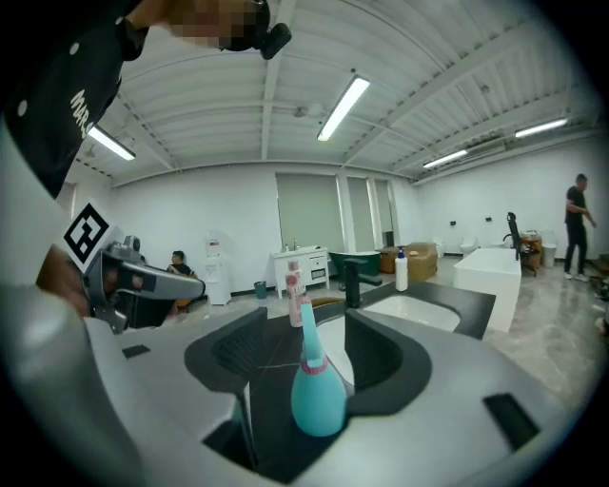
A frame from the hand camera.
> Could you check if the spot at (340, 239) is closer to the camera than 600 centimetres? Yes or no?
yes
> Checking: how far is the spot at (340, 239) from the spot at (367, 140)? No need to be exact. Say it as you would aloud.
two hundred twenty centimetres
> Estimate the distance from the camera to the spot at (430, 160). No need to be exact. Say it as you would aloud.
two hundred seventy-three centimetres
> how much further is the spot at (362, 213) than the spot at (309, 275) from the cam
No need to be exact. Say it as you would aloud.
one hundred five centimetres
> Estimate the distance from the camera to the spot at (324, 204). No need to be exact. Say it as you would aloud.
three hundred twenty-seven centimetres
